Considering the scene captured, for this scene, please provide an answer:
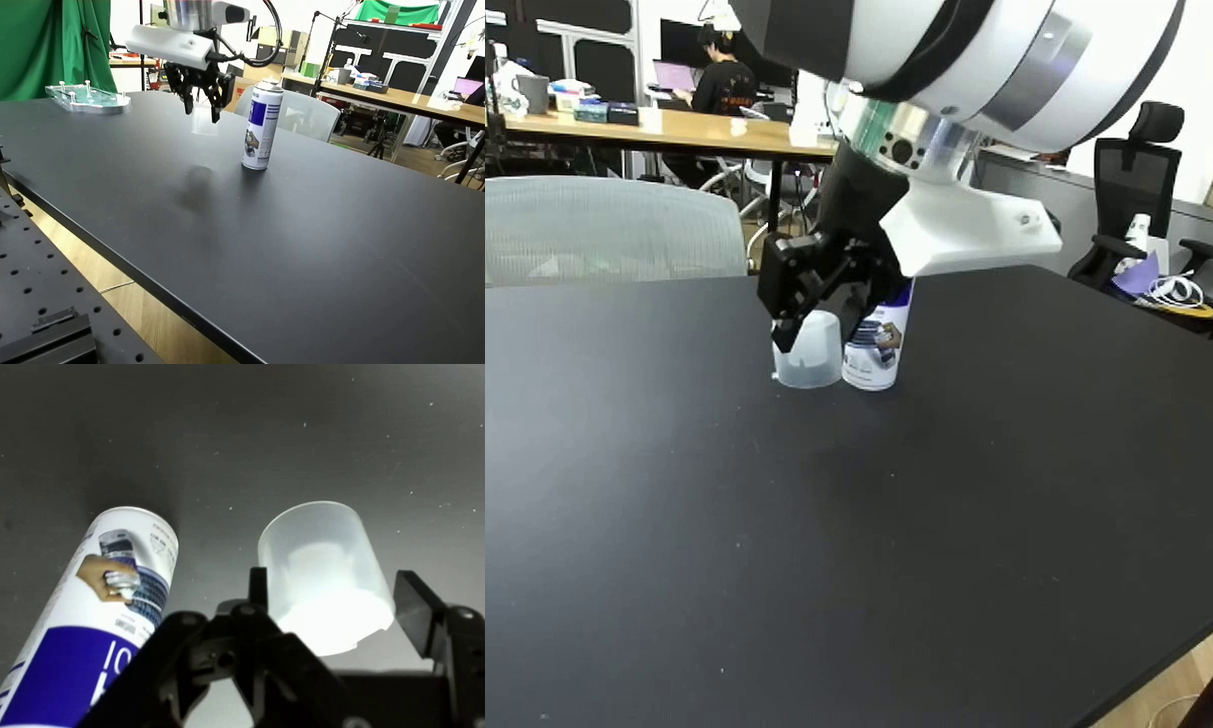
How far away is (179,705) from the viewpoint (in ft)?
0.327

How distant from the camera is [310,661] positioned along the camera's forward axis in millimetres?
90

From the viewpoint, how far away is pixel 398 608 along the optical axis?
15.6 centimetres

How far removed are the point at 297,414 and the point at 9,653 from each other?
338 mm

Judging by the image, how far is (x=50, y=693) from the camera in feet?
0.489

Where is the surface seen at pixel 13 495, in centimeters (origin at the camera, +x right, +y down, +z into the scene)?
(-14.5, -3.2, 24.6)

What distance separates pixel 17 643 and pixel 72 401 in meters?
0.245

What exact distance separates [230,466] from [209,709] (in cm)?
31.4

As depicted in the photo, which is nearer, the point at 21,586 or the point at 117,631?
the point at 117,631

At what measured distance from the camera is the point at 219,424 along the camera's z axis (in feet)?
0.699

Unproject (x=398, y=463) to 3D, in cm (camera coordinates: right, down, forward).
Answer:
(9.8, -5.2, 22.7)

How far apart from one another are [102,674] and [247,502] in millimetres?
135

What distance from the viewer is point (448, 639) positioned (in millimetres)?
101

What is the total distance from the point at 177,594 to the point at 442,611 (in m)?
0.220

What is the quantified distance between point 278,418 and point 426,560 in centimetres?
16.3

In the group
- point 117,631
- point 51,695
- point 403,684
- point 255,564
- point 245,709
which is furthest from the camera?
point 245,709

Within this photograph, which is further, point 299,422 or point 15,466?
point 15,466

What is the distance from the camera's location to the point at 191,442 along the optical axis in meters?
0.221

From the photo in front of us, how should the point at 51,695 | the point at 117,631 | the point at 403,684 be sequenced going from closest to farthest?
the point at 403,684 → the point at 51,695 → the point at 117,631

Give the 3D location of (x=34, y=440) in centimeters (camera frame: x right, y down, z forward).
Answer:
(-11.9, -6.1, 22.2)

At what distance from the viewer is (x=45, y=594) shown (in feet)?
1.004

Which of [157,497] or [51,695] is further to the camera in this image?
[157,497]

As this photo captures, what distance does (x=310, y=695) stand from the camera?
7.7 centimetres
